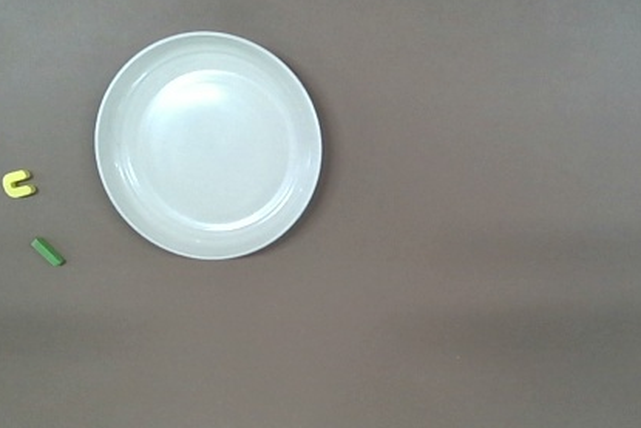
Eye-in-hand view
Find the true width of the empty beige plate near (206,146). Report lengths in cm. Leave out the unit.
20.0
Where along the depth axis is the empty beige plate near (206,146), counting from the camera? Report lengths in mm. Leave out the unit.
543
